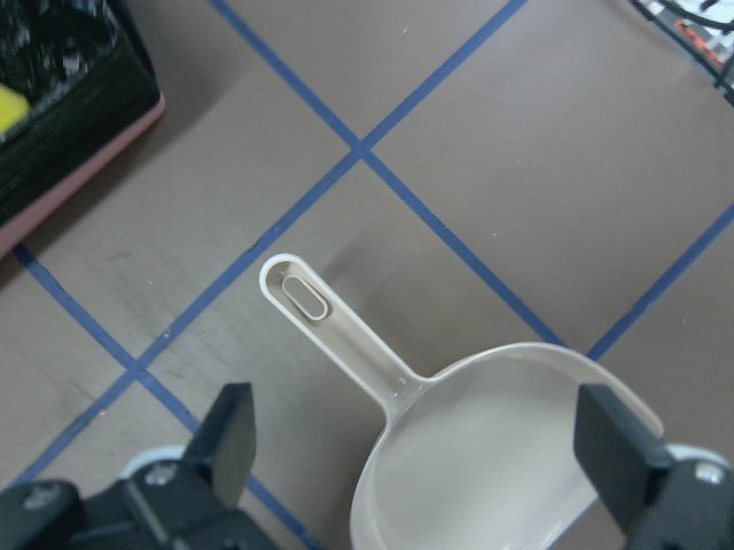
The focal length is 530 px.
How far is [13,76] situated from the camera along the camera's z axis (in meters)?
0.398

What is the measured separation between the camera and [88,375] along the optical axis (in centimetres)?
38.2

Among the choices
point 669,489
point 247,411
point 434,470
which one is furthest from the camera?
point 434,470

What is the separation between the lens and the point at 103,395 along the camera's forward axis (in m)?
0.381

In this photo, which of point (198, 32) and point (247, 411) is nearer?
point (247, 411)

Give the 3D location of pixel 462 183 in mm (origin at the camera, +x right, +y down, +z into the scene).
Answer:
(70, -69, 409)

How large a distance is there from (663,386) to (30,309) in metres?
0.473

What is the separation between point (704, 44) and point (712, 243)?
0.168 metres

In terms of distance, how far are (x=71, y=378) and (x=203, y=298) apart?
0.109 m

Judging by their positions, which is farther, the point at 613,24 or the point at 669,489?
the point at 613,24

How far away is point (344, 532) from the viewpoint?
38.8cm

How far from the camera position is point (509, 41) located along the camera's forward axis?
1.416 ft

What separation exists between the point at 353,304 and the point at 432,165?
123mm

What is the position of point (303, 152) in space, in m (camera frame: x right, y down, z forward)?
(-0.053, -0.092, 0.407)

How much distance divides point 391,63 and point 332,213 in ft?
0.425

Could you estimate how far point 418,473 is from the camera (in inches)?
15.28

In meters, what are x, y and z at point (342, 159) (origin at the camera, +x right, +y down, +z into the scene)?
(-0.023, -0.088, 0.408)

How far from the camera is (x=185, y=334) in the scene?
38.8cm

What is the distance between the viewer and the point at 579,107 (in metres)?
0.429

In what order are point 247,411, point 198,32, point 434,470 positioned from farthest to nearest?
point 198,32 → point 434,470 → point 247,411

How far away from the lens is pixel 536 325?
1.320ft

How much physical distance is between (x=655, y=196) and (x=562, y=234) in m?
0.085

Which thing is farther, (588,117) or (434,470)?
(588,117)
